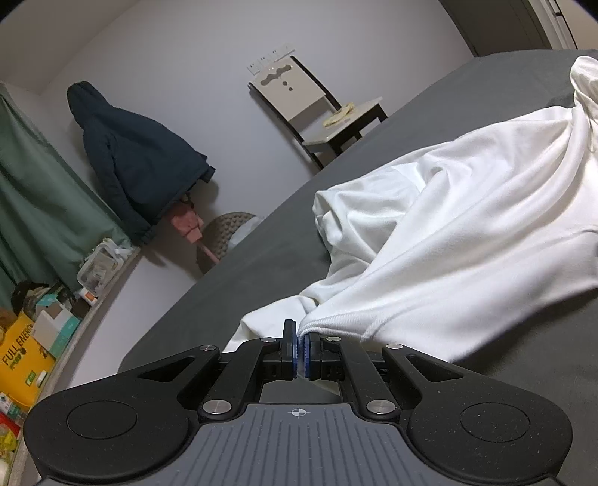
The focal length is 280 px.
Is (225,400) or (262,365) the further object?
(262,365)

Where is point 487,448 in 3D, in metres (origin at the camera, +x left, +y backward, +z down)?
(-0.042, -0.040, 0.041)

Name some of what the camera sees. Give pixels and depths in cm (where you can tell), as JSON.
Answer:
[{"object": "cluttered ledge", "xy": [45, 329]}, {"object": "white sweatshirt", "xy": [467, 232]}, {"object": "dark grey bed", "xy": [262, 239], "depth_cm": 66.9}, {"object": "green curtain", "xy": [34, 202]}, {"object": "dark jacket", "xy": [138, 161], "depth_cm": 115.0}, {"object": "chair", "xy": [298, 93], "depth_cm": 157.7}]

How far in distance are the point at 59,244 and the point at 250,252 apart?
1142 mm

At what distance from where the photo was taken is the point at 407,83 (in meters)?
1.722

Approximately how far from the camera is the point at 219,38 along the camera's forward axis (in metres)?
1.346

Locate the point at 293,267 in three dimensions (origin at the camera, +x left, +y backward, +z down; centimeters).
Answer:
(0.7, -48.0, 0.9)

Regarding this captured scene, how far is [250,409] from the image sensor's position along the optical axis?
0.204 feet

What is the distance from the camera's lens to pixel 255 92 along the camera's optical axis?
155.8 cm

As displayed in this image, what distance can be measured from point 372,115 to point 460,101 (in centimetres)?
87.2

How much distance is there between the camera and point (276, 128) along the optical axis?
168.8 cm

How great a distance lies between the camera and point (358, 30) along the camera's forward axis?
1497 mm

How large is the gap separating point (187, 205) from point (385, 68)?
171.5cm

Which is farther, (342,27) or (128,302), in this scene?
(342,27)

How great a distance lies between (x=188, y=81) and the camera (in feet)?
4.650

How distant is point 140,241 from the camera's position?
1.274 m

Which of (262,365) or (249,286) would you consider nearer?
(262,365)

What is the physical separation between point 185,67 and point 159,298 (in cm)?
143.5
